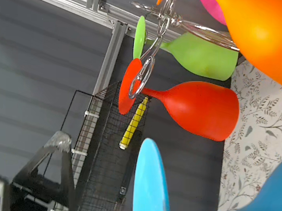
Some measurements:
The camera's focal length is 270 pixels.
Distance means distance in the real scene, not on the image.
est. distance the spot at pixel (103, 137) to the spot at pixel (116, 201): 7.2 inches
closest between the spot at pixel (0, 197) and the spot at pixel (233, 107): the spot at pixel (0, 197)
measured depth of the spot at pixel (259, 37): 9.2 inches
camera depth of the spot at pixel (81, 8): 29.9 inches
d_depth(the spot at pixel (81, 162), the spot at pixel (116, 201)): 4.5 inches
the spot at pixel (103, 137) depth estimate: 27.1 inches
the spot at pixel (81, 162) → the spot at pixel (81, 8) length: 15.6 inches
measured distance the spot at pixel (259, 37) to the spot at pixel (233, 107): 6.8 inches
